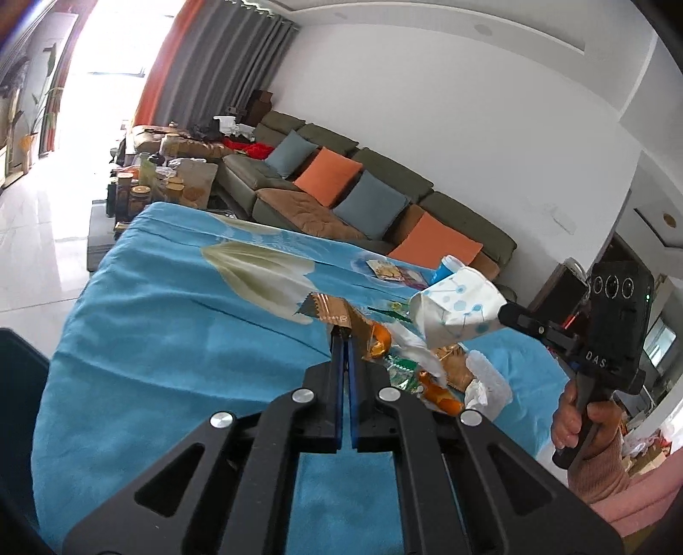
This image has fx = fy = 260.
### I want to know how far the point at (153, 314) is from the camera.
17.0 cm

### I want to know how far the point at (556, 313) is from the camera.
129.8 cm

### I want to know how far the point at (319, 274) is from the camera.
34.5 cm

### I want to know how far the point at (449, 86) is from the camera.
155.9 cm

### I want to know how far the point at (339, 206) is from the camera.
173.8 cm

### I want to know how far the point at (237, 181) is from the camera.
176.5 cm

